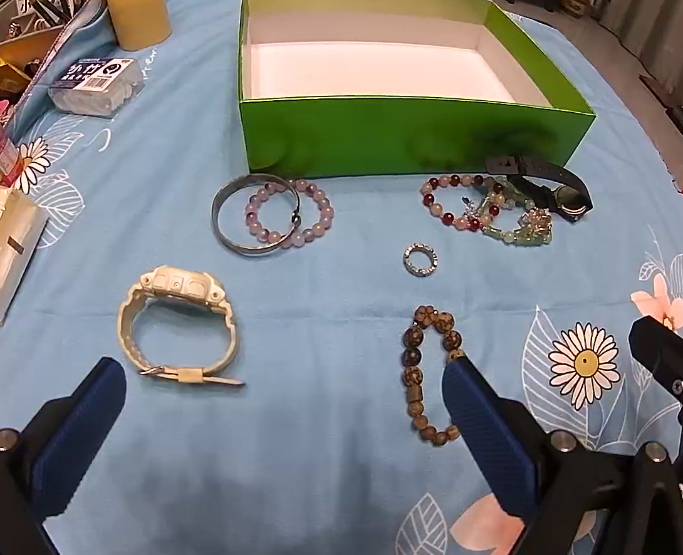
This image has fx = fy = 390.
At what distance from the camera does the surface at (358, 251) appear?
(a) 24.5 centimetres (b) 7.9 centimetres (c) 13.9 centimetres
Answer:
(a) 24.5 centimetres
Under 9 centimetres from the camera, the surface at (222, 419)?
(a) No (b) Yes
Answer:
(a) No
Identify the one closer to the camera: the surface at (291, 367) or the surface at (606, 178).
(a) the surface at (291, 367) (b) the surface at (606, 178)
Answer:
(a) the surface at (291, 367)
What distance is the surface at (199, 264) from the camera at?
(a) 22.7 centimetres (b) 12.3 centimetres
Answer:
(a) 22.7 centimetres
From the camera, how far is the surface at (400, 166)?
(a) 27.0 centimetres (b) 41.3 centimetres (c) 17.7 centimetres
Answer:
(a) 27.0 centimetres
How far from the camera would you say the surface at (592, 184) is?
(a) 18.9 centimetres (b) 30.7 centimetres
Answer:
(b) 30.7 centimetres
